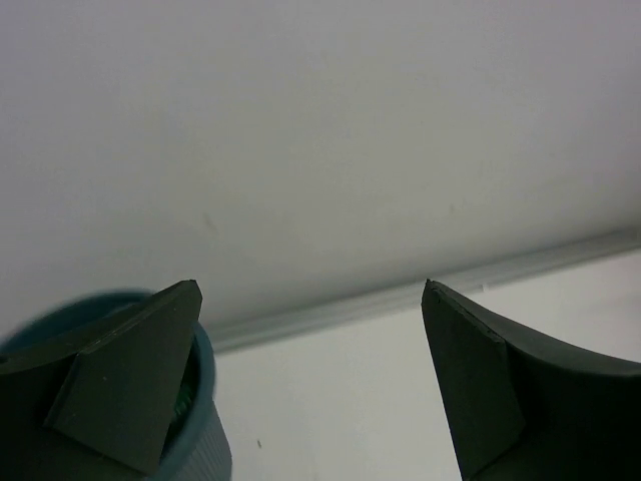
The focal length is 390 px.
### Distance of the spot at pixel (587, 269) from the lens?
74.0 cm

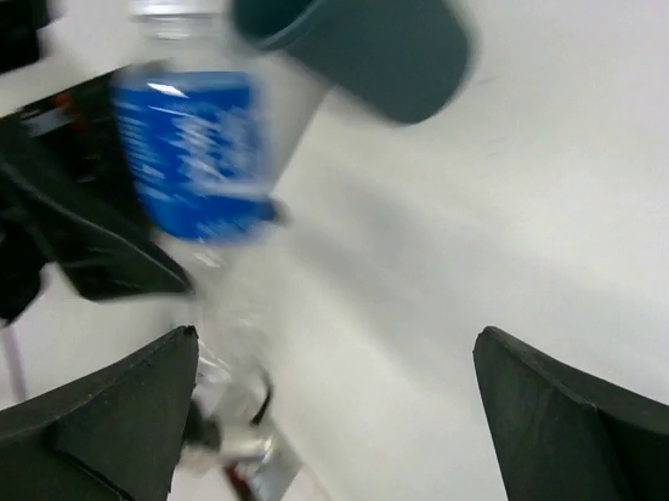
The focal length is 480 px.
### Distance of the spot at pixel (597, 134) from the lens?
47.7 cm

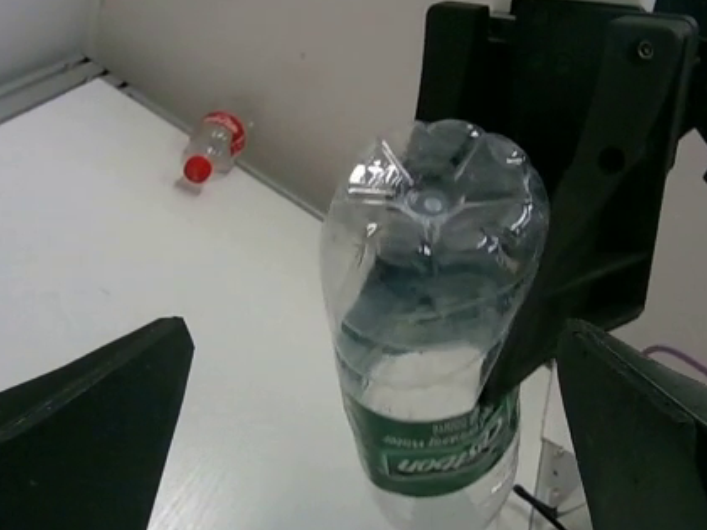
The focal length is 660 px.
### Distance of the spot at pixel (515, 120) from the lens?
23.7 cm

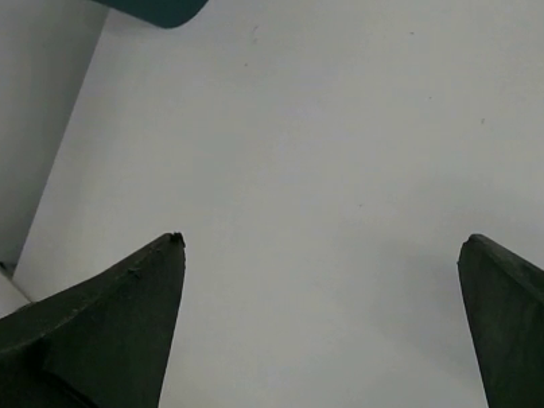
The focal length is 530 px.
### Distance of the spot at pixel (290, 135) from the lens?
57.0 cm

